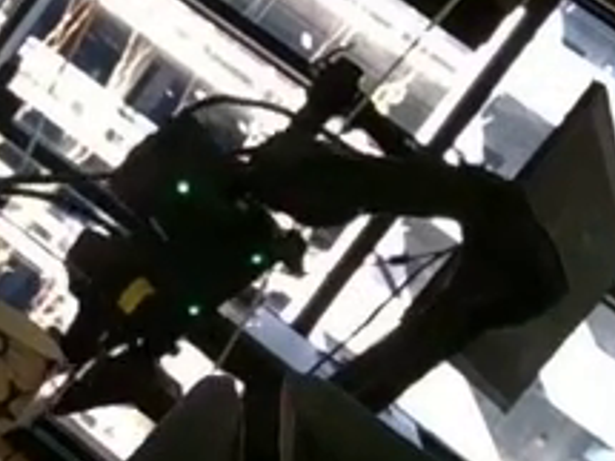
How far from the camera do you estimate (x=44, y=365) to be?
0.478 metres

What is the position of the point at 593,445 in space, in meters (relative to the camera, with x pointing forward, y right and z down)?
(3.396, 0.981, 0.752)

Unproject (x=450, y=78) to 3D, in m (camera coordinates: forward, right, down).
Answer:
(3.263, 0.470, -0.514)

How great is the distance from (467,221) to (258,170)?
0.653ft

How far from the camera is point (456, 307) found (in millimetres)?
804

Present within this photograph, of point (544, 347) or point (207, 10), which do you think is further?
point (207, 10)

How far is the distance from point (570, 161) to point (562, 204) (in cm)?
6.1

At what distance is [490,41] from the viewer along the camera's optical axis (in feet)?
10.619

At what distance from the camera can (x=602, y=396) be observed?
133.27 inches

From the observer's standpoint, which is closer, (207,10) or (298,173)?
(298,173)

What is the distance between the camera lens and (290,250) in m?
0.670

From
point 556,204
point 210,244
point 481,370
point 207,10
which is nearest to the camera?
point 210,244

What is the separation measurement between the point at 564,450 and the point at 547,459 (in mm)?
66

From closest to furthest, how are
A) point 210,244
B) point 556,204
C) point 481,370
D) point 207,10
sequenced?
point 210,244 → point 556,204 → point 481,370 → point 207,10

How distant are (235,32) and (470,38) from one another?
0.800 m

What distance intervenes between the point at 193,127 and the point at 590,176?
2.456 feet

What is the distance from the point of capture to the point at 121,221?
632 mm

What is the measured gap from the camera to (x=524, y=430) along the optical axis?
11.134 feet

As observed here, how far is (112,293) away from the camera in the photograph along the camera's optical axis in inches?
24.08

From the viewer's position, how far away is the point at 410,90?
3274 millimetres

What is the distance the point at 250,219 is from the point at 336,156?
8.0cm

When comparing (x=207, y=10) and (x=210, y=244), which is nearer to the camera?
(x=210, y=244)

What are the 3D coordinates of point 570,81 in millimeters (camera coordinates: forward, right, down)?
(3266, 861, -496)
